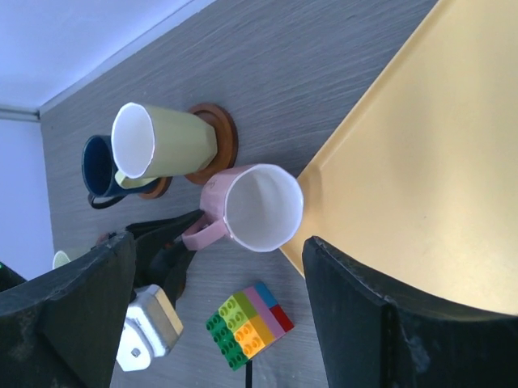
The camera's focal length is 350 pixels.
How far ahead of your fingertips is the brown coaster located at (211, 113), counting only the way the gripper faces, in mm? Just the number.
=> 295
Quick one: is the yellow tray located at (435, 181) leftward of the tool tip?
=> no
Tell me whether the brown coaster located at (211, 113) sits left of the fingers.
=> yes
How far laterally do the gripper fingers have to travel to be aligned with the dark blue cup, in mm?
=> left by 186
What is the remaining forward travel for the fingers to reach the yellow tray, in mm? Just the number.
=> 119
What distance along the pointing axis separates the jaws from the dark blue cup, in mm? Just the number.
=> 292
